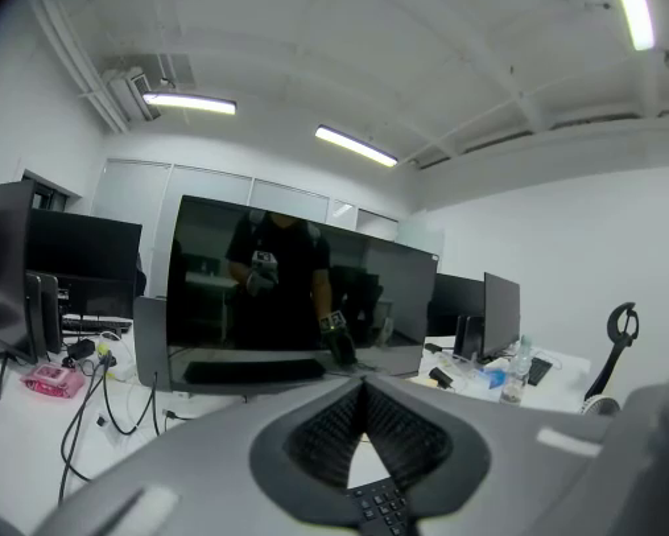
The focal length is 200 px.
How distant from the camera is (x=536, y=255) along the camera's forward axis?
1.56m

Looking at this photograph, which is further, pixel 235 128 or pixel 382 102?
pixel 235 128

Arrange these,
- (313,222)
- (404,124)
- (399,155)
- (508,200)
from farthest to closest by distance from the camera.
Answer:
1. (399,155)
2. (404,124)
3. (508,200)
4. (313,222)

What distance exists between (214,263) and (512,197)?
9.998 ft

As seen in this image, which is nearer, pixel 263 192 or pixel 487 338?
pixel 487 338

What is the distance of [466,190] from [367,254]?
10.301 feet

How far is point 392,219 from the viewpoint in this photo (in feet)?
11.74

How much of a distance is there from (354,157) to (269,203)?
165.6 cm

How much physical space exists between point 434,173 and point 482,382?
3774 mm

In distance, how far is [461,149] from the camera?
8.838ft

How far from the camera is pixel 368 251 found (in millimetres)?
439

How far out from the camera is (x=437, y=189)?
3.19 metres

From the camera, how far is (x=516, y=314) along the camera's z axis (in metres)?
0.90

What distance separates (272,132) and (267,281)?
10.595 ft

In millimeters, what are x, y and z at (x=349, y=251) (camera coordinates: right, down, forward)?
(31, -36, 422)

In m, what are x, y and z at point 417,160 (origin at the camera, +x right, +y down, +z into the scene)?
(1.574, -2.131, 3.427)

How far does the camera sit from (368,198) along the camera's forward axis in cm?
333.3

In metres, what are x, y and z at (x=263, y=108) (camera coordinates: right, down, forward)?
(-1.141, -2.462, 2.584)

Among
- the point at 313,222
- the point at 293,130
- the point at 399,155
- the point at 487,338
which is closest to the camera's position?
the point at 313,222

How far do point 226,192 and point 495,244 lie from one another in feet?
11.94

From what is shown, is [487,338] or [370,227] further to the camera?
[370,227]

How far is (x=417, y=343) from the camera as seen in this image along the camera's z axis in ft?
1.69

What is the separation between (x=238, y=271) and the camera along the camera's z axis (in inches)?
13.56
